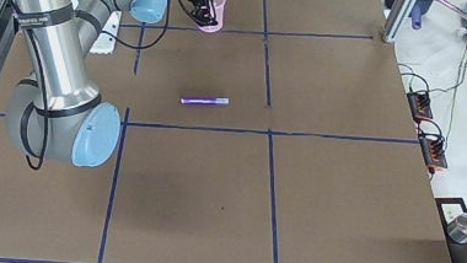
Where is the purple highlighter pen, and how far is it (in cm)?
(187, 100), 129.0 cm
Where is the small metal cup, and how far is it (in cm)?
(463, 229), 108.5 cm
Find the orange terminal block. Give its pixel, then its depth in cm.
(431, 146), 128.9 cm
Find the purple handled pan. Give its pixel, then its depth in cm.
(424, 4), 162.2 cm
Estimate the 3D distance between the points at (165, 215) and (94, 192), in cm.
19.1
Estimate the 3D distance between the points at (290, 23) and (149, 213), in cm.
81.5
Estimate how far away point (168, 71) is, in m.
1.37
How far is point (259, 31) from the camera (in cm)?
146.8
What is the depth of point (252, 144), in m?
1.22
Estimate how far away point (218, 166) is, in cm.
117.6
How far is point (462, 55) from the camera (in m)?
1.55
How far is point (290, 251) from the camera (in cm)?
104.5
